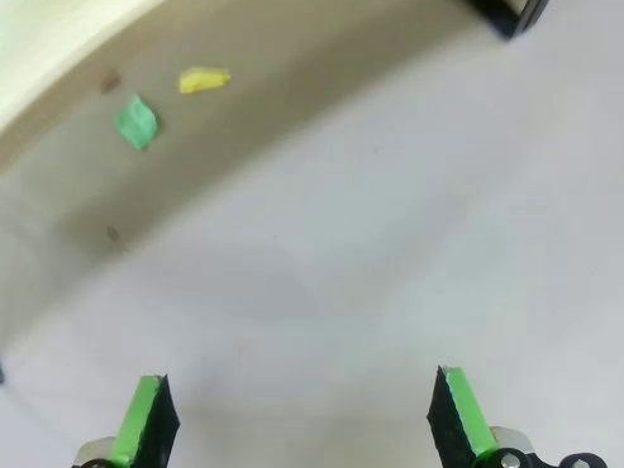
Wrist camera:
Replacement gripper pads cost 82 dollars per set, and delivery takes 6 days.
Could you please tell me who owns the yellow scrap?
Can't tell from the photo.
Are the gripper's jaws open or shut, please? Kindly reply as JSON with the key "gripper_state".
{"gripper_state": "open"}
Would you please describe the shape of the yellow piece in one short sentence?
The yellow piece is a small, elongated, irregular shape.
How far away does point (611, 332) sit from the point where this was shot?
Approx. 21.7 cm.
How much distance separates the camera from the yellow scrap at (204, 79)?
Approx. 24.3 cm.
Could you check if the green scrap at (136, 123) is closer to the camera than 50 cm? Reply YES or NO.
YES.
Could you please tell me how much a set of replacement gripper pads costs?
A set of replacement gripper pads costs 82 dollars.
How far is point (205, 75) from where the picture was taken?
Approx. 24.4 cm.
